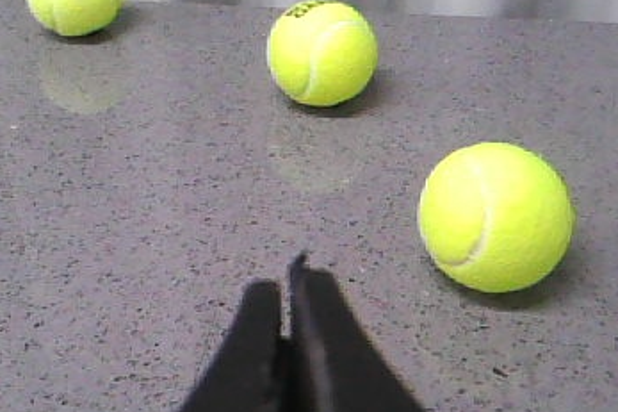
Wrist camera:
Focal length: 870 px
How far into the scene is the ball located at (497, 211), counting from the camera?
~0.365m.
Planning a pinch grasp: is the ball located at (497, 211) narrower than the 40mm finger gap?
No.
